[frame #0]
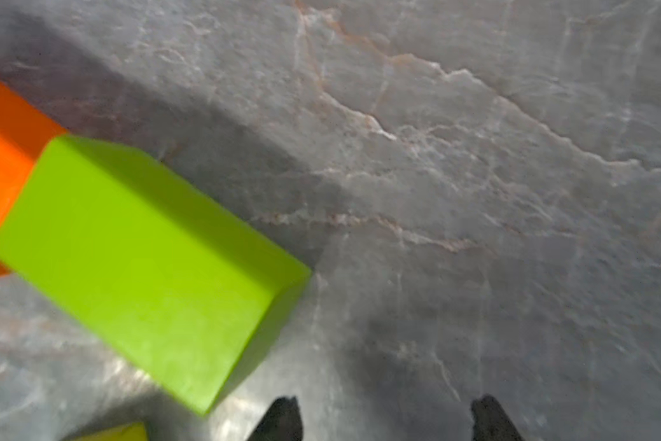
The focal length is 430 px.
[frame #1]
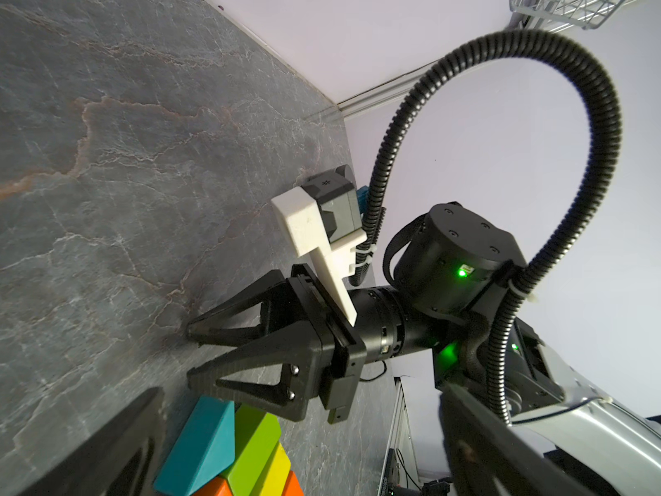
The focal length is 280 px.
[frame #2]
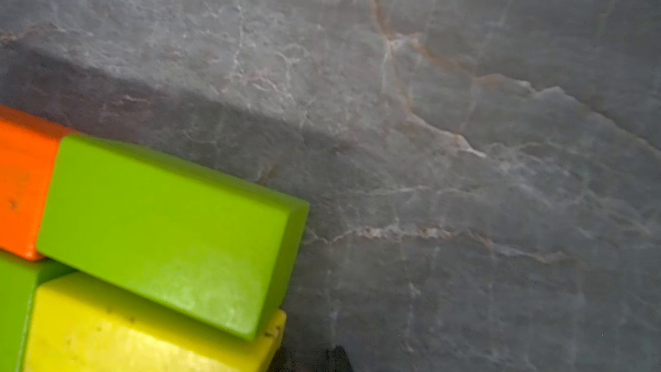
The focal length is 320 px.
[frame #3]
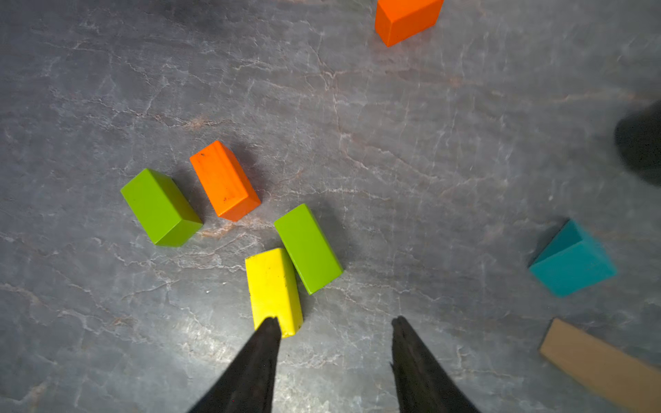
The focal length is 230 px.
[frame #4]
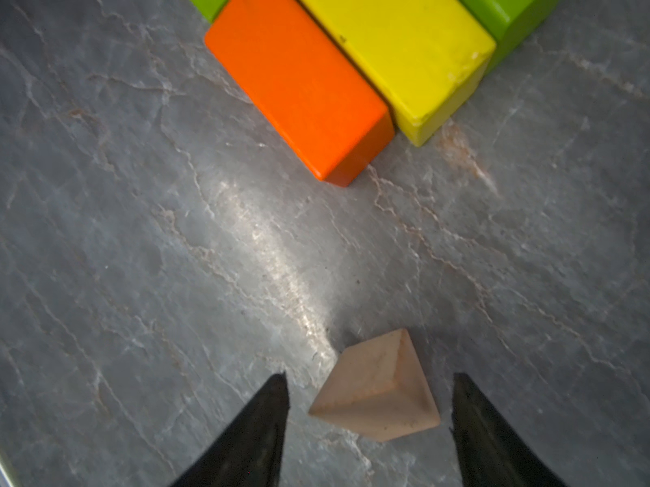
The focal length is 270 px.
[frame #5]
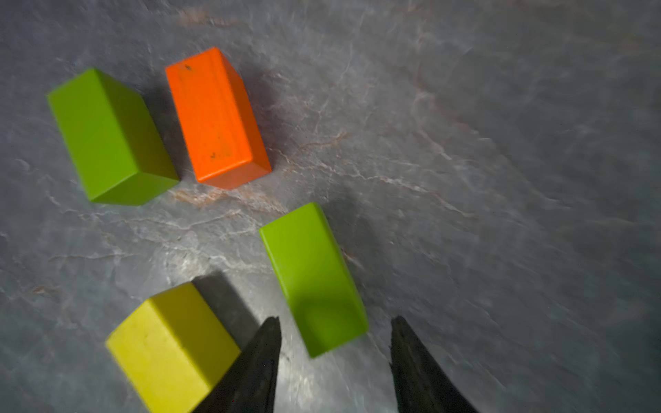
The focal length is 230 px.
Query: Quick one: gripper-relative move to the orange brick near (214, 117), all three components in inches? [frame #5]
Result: left 2.3, up 2.8, forward 2.2
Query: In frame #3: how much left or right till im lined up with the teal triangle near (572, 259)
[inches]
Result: right 7.2
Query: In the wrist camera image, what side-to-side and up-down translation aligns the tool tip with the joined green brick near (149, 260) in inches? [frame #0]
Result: left 1.8, up 1.4
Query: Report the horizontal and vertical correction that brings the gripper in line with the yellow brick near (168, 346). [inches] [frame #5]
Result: left 3.0, down 0.7
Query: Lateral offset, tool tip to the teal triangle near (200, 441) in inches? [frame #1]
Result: left 2.4
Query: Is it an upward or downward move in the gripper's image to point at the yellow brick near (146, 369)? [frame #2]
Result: up
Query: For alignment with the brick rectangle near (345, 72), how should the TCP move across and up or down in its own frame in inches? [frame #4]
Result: left 0.3, up 3.6
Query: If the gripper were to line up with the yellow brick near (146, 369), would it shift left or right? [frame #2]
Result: left
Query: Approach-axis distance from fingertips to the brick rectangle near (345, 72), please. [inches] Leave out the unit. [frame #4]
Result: 1.2
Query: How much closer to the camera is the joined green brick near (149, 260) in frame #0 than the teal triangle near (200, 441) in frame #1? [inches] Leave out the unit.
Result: 3.4
